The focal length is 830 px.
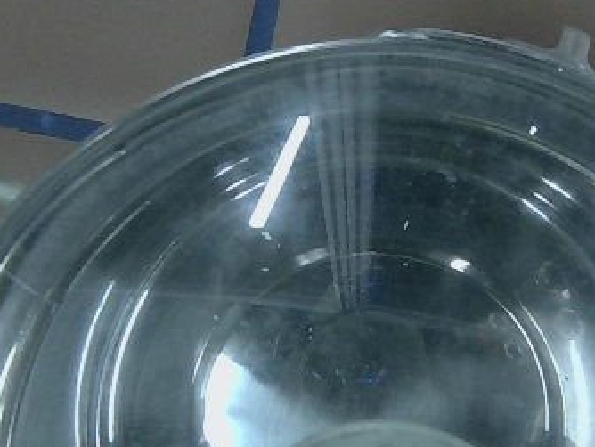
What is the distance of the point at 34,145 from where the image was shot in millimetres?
347

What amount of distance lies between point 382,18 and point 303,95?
14.5cm

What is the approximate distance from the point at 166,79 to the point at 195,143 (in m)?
0.14

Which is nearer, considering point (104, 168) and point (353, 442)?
point (353, 442)

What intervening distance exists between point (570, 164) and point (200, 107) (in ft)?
0.30

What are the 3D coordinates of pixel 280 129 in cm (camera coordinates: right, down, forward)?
(-0.4, -2.4, 20.9)

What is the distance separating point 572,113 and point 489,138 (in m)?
0.02

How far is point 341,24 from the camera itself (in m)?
0.34

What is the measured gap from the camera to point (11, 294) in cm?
20.6

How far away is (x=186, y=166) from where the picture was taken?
0.21 m

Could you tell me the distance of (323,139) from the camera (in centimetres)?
21.2

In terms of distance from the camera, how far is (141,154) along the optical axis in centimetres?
20.4

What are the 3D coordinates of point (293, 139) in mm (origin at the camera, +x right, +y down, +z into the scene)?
(-1, -21, 211)

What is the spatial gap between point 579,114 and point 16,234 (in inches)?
5.44

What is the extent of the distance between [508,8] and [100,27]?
0.543 ft

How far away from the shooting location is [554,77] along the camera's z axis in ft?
0.64

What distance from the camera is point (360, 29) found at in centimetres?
33.6

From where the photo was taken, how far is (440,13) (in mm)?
333

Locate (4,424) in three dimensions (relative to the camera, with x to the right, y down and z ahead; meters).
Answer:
(-0.073, 0.050, 0.213)
